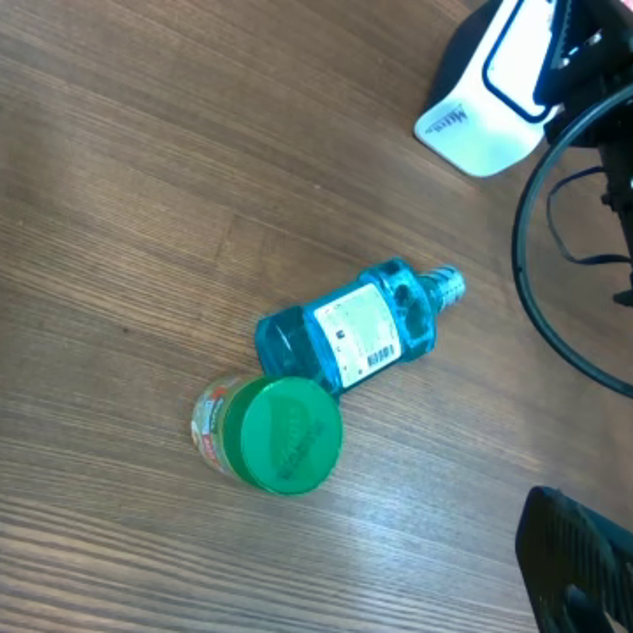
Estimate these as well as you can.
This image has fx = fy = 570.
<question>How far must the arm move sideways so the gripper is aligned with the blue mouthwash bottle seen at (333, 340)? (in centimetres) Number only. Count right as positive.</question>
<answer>+6.7</answer>
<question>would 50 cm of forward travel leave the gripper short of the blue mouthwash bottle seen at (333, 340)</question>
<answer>No.</answer>
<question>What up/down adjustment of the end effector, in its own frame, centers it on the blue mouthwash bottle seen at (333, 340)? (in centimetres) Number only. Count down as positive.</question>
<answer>+11.3</answer>
